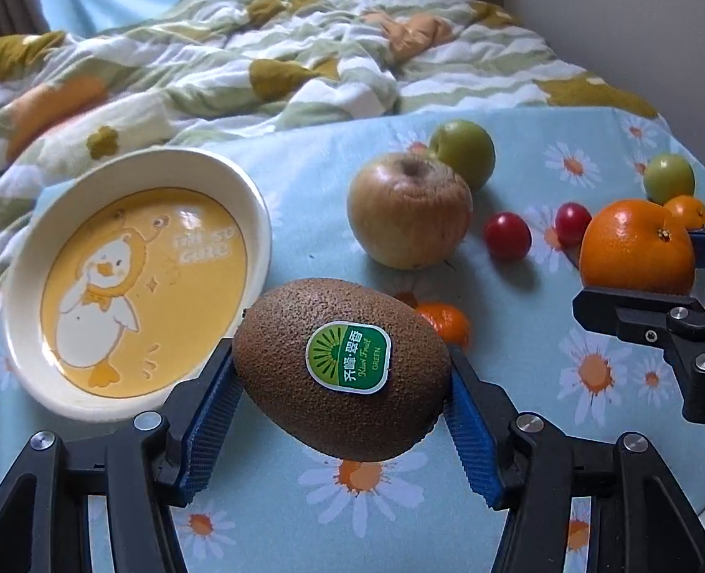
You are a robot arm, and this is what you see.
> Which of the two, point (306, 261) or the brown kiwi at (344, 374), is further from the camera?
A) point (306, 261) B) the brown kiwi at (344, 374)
A
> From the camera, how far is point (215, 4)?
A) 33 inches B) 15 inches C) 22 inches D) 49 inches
A
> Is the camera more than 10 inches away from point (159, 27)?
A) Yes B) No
A
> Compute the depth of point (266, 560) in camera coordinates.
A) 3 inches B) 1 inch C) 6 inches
C
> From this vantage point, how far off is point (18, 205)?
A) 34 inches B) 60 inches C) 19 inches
C
